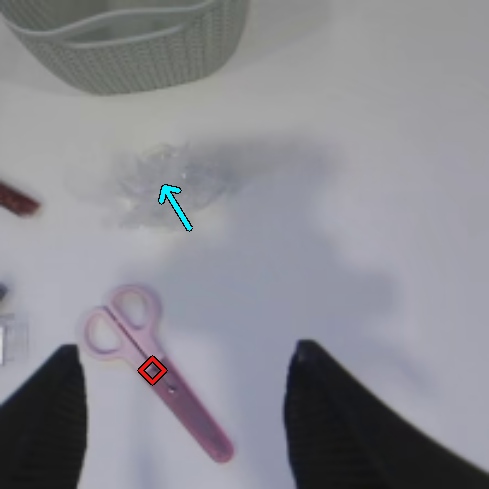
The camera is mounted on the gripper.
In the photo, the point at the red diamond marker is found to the left of the gripper.
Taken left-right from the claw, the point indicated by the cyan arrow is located 0.7 cm to the left.
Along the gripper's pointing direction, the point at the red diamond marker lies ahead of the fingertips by 17.3 cm.
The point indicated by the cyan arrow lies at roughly 36.9 cm from the camera.
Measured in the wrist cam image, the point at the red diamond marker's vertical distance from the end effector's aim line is 13.7 cm down.
